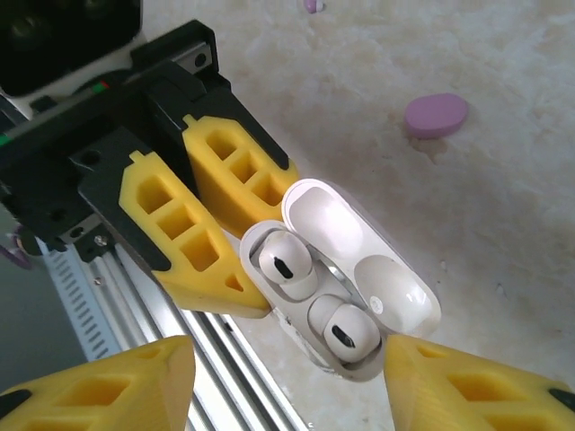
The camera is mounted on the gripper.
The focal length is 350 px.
[INFO] the seated earbud @ x=286, y=264 sideways correction: Left 1 mm.
[INFO] the pink disc @ x=436, y=116 distance from fingertips: 333 mm.
[INFO] hand lateral shift for the white charging case @ x=360, y=269: Right 21 mm.
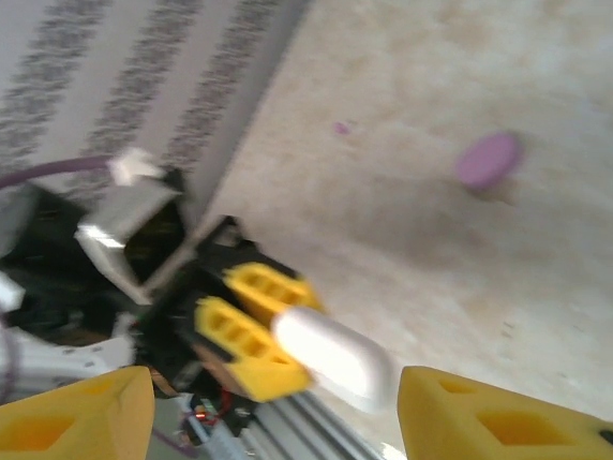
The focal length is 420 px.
[INFO] the pink disc @ x=493, y=158 sideways correction: Right 209 mm.
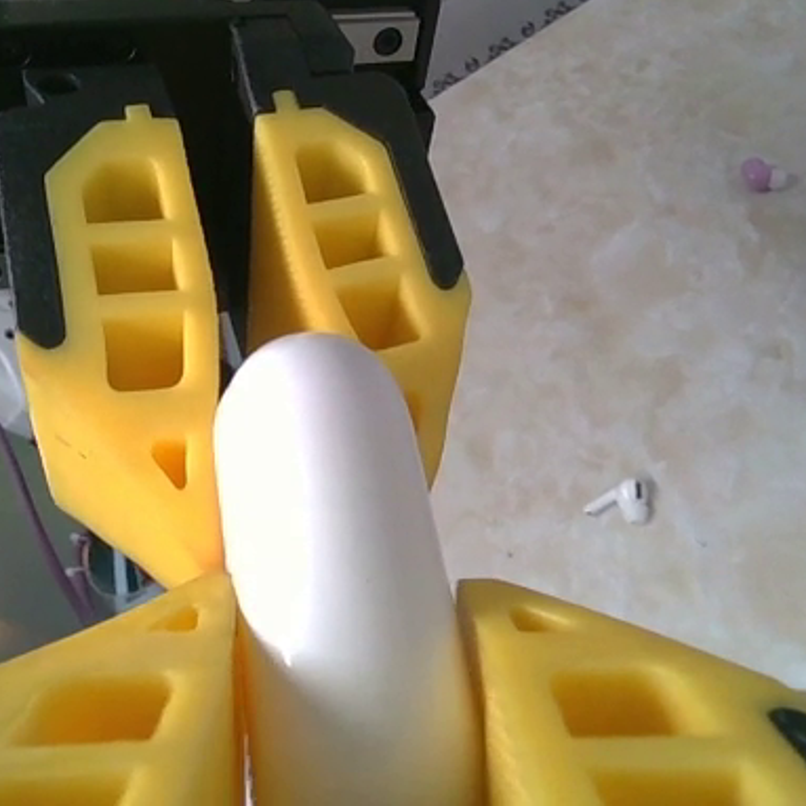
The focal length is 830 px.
[INFO] the tiny whitish curved plastic earbud @ x=632, y=495 sideways correction: Right 136 mm.
